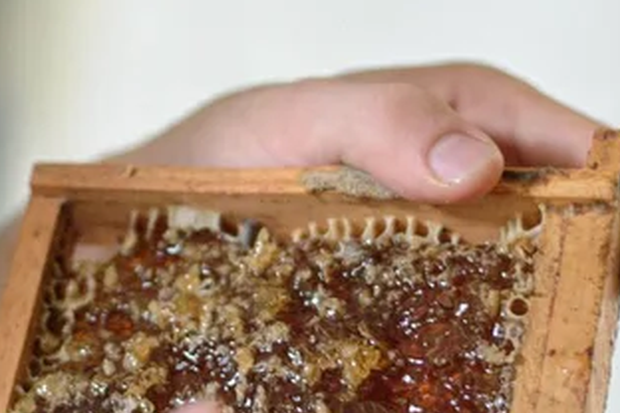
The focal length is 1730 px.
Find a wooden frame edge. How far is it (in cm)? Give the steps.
Pixel: (297, 183)
Edges: (30, 179), (615, 187)
Span in pixels = sqrt((615 - 30)^2 + (187 - 179)^2) = 585 px
Real span: about 17.6 cm
Depth = focal length * real span / span in pixels = 1730 * 17.6 / 585 = 52.0 cm
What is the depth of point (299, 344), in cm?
50.9
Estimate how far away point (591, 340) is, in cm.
47.0
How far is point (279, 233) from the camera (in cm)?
53.8
